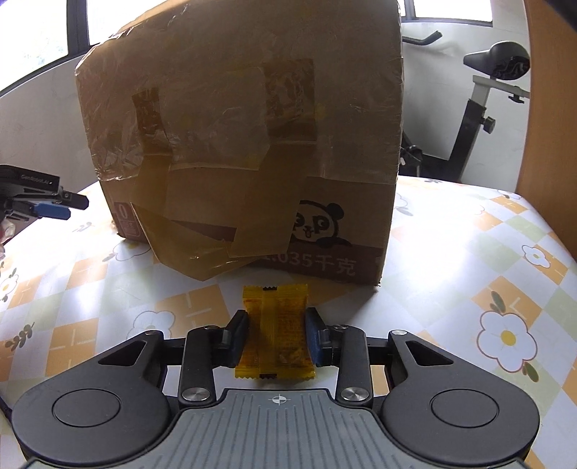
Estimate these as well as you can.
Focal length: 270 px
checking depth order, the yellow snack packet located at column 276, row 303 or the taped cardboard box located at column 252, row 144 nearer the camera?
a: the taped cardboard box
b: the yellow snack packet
b: the yellow snack packet
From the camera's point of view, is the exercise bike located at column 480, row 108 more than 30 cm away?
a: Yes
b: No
a: Yes
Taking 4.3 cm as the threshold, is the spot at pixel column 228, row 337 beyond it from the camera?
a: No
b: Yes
b: Yes
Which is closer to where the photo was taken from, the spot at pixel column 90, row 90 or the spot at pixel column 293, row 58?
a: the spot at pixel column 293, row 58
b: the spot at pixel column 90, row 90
a: the spot at pixel column 293, row 58
